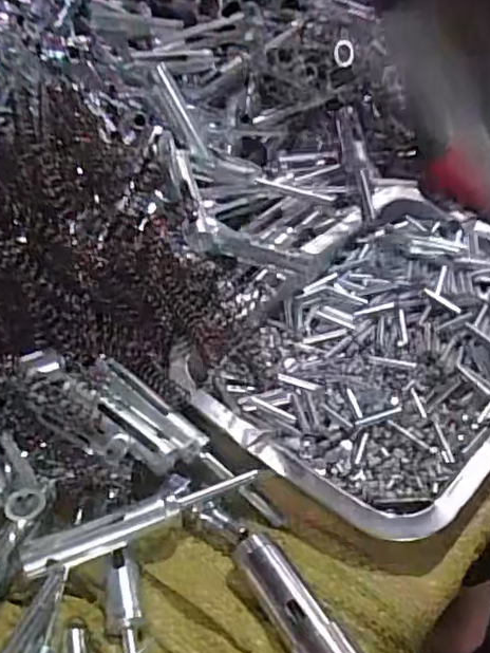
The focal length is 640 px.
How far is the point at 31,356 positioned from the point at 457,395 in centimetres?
23.4

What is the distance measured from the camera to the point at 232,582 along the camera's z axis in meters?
0.296

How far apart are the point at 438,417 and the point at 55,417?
20.9 centimetres

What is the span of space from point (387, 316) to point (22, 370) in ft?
0.720

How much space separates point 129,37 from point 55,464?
391 millimetres

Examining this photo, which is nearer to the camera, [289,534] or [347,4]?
[289,534]

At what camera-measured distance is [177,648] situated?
0.273 meters

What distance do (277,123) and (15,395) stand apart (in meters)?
0.325

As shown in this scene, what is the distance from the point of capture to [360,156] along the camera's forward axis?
1.627 ft

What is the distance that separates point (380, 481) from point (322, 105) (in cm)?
35.5

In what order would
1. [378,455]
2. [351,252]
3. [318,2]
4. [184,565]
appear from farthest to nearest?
1. [318,2]
2. [351,252]
3. [378,455]
4. [184,565]

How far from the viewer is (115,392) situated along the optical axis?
342 mm

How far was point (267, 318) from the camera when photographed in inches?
16.16

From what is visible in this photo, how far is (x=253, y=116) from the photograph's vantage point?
0.540 metres

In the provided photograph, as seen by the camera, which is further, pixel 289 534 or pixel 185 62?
pixel 185 62

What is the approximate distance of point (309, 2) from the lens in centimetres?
66.7

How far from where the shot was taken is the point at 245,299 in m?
0.407

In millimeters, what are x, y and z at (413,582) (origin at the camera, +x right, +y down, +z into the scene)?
(81, 124, 289)

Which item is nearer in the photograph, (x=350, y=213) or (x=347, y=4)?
(x=350, y=213)

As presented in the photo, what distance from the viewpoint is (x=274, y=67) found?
1.830ft

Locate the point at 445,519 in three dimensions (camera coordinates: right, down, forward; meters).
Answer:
(0.095, 0.093, 0.292)

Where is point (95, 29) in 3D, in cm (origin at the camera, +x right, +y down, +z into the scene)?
(-12.0, -23.2, 56.8)

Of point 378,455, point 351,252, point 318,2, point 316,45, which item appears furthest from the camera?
point 318,2
